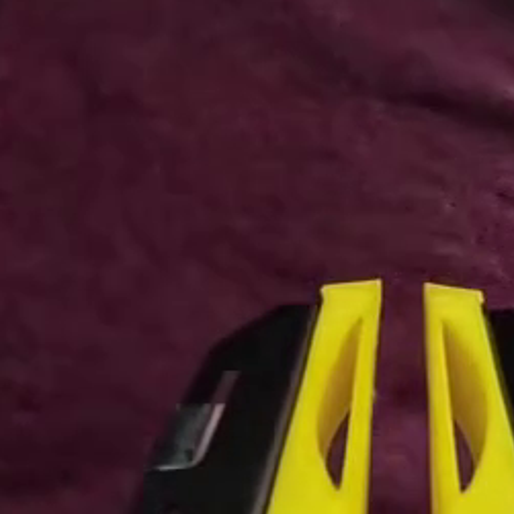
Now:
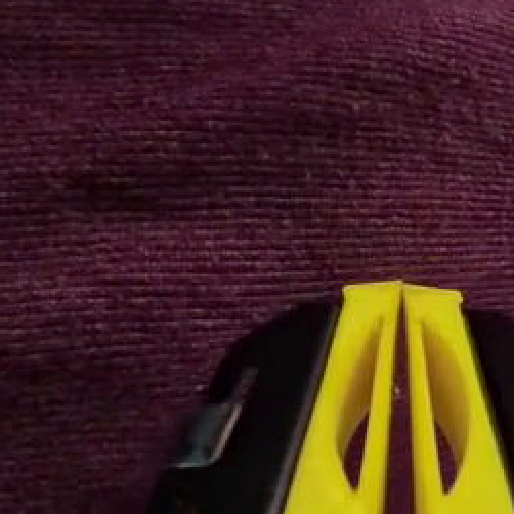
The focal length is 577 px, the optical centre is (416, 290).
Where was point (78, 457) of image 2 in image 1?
out of view
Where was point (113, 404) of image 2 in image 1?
out of view
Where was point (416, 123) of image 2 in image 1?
out of view
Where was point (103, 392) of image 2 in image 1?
out of view
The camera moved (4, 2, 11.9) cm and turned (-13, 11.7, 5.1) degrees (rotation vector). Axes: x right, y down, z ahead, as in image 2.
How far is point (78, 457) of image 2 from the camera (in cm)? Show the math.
Same point in image 1: out of view, so can't triangulate
Depth by eye ≈ 16.2 cm
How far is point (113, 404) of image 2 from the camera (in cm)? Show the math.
Same point in image 1: out of view, so can't triangulate
Depth by eye ≈ 16.5 cm
